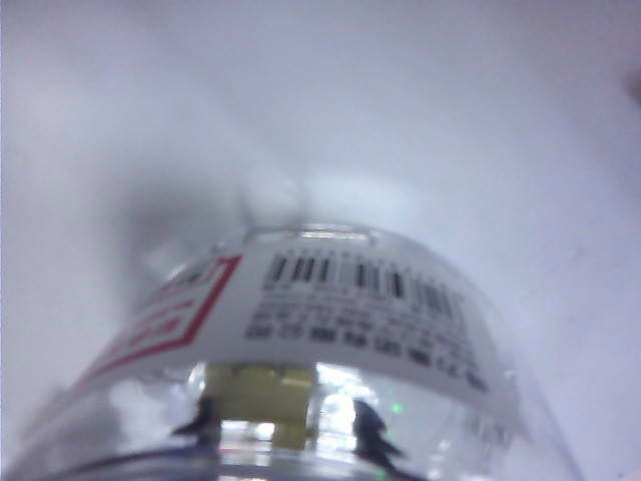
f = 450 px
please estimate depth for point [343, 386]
approximately 10.6 cm
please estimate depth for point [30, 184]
approximately 9.6 cm
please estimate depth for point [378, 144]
approximately 8.6 cm
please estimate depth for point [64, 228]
approximately 10.0 cm
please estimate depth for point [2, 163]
approximately 9.5 cm
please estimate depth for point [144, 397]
approximately 11.1 cm
